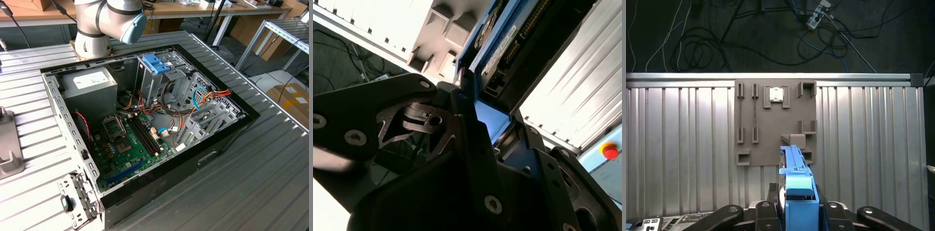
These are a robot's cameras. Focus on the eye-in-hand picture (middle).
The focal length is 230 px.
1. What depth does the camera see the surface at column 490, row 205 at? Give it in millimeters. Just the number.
67
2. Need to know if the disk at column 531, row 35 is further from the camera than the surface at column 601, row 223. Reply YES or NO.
YES.
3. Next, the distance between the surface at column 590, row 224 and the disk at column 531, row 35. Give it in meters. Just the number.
0.091
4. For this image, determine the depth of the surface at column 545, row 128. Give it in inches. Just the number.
21.7
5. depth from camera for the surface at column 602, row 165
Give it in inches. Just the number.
21.5
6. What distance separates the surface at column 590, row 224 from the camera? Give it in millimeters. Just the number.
97
